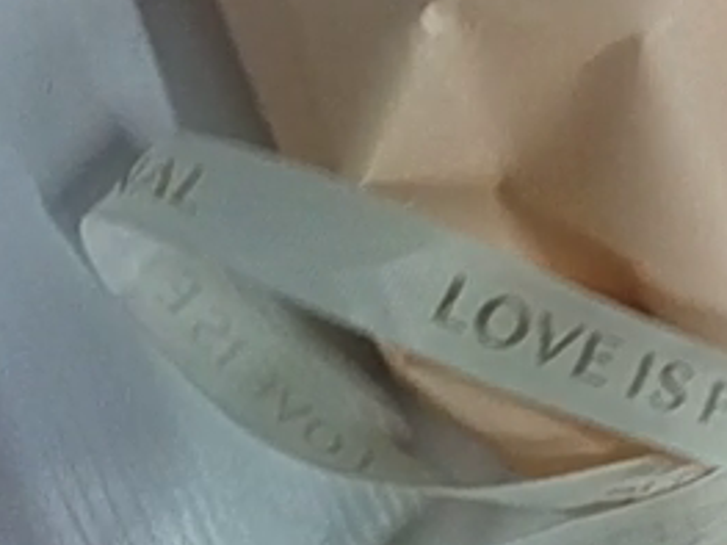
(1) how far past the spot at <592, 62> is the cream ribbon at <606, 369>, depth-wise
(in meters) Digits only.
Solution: 0.026
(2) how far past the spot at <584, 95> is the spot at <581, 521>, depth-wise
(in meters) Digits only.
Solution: 0.045
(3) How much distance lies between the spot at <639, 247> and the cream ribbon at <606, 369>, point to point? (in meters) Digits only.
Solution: 0.025
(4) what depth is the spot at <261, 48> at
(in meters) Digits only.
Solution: 0.186
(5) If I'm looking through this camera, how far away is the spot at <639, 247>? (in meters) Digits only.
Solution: 0.181
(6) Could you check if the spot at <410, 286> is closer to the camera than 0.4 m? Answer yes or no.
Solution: Yes
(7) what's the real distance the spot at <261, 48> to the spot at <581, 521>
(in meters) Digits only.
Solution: 0.125
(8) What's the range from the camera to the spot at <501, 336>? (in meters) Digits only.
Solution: 0.177
